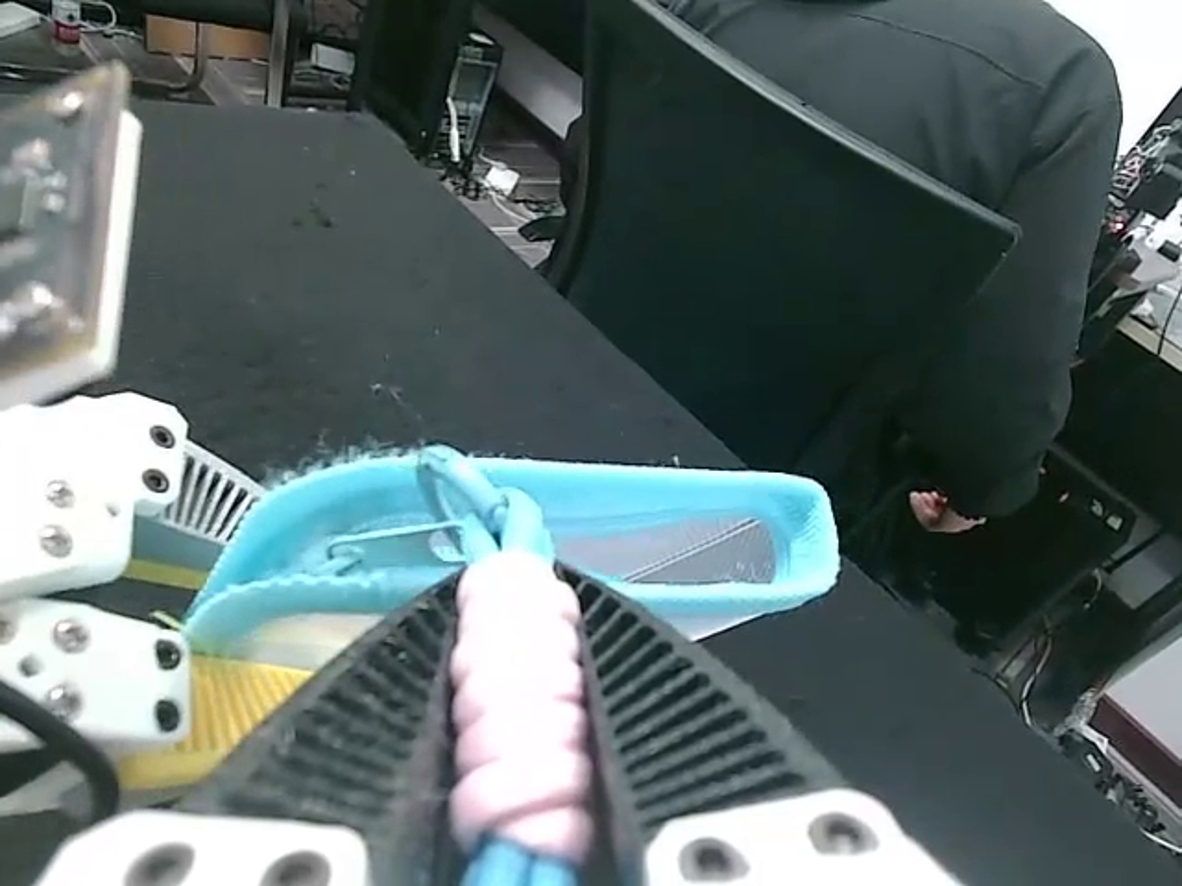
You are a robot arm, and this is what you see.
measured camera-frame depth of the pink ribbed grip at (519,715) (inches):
3.8
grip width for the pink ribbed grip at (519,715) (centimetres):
1.5
